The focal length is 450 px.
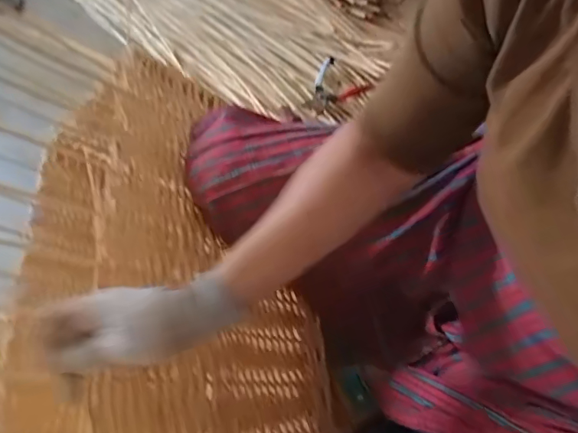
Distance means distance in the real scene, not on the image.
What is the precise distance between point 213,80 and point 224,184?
2.082 feet

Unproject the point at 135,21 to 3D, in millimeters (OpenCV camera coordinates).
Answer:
(-416, -530, 1253)

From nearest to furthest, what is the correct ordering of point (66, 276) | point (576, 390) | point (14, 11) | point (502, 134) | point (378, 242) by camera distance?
point (502, 134)
point (576, 390)
point (378, 242)
point (66, 276)
point (14, 11)

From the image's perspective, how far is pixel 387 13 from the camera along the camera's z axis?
1.256 m

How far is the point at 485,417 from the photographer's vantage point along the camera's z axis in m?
0.417

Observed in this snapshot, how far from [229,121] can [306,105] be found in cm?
49.0

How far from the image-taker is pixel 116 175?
20.81 inches

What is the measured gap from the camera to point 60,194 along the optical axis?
2.435ft

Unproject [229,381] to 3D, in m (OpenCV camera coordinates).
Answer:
(-0.067, 0.185, 0.511)

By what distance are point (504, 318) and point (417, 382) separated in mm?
141

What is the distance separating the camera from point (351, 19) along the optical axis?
4.003ft

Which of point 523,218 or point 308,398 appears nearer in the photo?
point 523,218

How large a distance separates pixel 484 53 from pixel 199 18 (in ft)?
3.699

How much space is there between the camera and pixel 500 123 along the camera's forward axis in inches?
11.05

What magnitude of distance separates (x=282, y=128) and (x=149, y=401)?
0.331 metres

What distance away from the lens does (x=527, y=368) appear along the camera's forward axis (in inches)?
15.89

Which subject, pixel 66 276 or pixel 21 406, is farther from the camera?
pixel 66 276

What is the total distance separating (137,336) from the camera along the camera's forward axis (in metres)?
0.377

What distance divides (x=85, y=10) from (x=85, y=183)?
88.3cm

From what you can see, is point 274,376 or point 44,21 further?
point 44,21

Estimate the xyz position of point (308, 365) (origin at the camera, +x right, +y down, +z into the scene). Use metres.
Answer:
(0.027, 0.202, 0.614)

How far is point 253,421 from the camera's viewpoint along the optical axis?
0.552 meters

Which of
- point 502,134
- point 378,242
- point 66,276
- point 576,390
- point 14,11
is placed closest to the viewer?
point 502,134
